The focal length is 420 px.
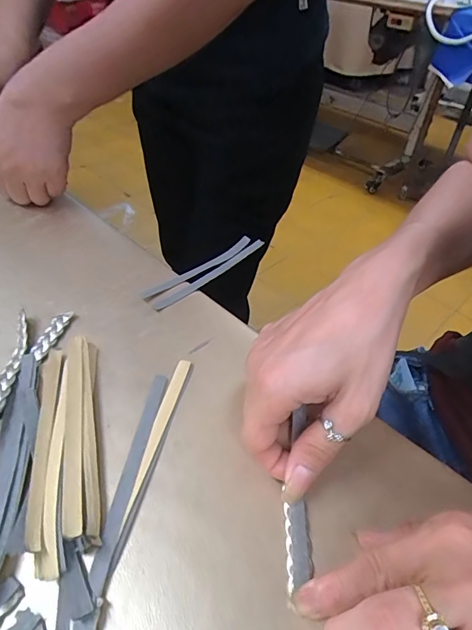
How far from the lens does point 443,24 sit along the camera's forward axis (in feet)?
4.928

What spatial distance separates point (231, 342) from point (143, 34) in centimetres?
25.3

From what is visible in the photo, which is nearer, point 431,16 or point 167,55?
point 167,55

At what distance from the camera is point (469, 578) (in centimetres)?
16.3

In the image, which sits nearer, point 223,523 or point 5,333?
point 223,523

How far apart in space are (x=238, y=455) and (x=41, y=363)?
0.150m

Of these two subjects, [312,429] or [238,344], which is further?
[238,344]

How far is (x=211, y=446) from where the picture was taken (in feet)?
0.847

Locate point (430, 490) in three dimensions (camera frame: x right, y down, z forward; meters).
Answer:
(0.115, 0.103, 0.249)

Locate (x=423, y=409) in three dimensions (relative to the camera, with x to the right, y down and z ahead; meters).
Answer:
(0.154, 0.077, 0.347)

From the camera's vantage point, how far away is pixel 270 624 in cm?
19.5

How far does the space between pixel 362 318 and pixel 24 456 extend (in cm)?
20.4

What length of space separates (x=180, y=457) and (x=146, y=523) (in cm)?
4.1

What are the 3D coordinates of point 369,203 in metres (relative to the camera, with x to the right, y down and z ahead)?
(0.627, -0.520, 1.981)

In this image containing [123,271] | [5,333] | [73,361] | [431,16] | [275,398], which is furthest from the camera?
[431,16]

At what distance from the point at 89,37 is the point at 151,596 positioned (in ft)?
1.438

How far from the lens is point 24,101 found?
1.238 ft

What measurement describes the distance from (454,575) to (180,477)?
140 millimetres

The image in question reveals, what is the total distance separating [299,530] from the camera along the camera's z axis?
22.2cm

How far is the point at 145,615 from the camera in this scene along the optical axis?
19.5 cm

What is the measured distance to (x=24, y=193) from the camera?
42.8 centimetres

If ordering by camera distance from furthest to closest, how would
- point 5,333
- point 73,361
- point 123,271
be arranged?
point 123,271
point 5,333
point 73,361

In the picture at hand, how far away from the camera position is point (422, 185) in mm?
2022
